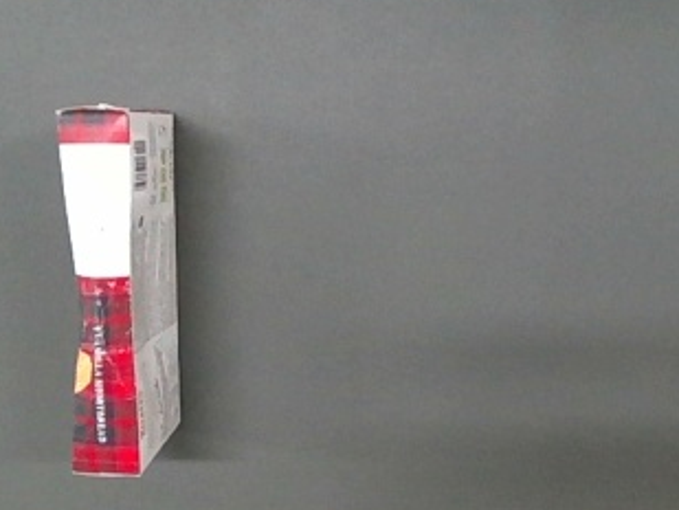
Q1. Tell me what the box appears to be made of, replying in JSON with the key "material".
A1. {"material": "cardboard"}

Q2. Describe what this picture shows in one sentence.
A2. A narrow box with a red and dark plaid pattern, a blank white patch and a greyish side with a barcode sits on the left of a plain grey surface.

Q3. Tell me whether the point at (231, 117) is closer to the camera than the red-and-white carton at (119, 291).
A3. No

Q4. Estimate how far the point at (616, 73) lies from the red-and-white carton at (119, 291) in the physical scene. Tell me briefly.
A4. As the crow flies, the red-and-white carton at (119, 291) to the point at (616, 73) is 322 mm.

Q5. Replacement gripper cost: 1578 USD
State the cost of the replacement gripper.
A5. 1578 USD

